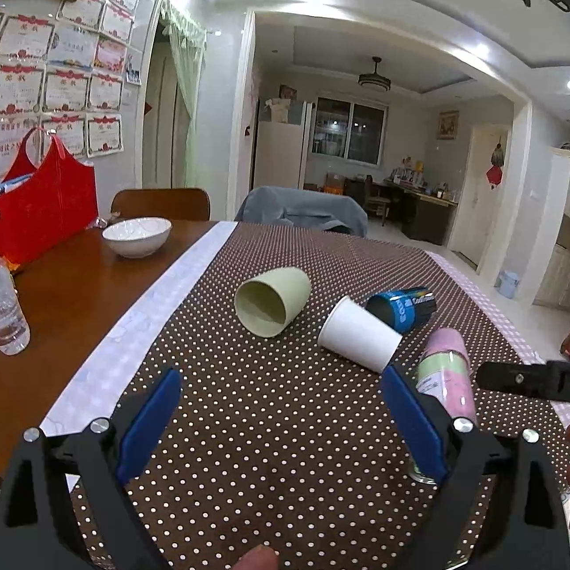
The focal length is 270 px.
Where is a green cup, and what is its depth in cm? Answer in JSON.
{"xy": [268, 301], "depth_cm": 37.9}
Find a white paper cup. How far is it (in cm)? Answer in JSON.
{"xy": [352, 333], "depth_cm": 30.0}
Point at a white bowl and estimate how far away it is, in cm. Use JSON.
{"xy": [126, 243], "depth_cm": 48.9}
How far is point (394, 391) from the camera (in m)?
0.100
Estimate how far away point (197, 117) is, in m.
1.904
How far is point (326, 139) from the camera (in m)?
4.367
